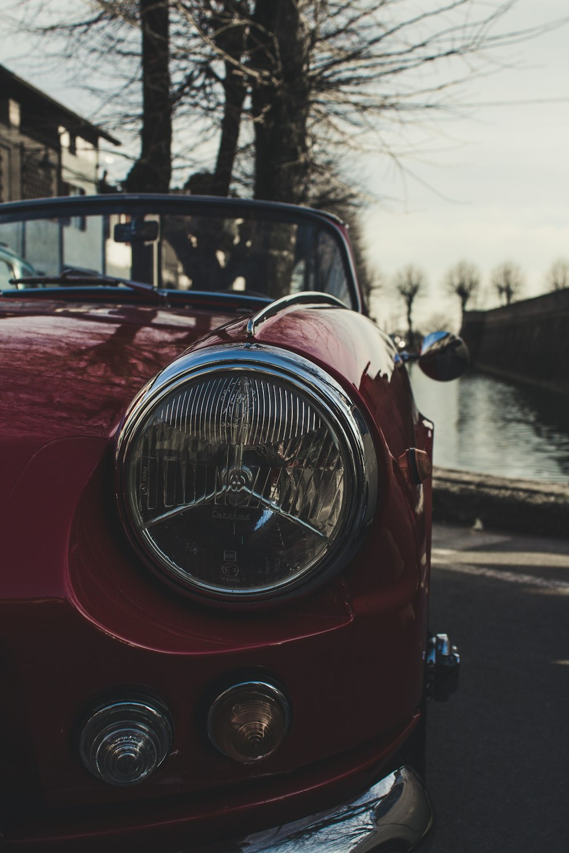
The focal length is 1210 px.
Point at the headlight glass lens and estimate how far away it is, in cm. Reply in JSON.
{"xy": [245, 475], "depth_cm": 92.1}
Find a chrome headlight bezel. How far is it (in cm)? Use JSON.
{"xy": [323, 402], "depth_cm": 92.7}
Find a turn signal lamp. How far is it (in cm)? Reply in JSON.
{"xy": [126, 740], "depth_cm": 87.6}
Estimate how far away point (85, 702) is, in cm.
88.0
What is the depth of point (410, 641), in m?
0.963
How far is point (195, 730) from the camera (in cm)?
89.4
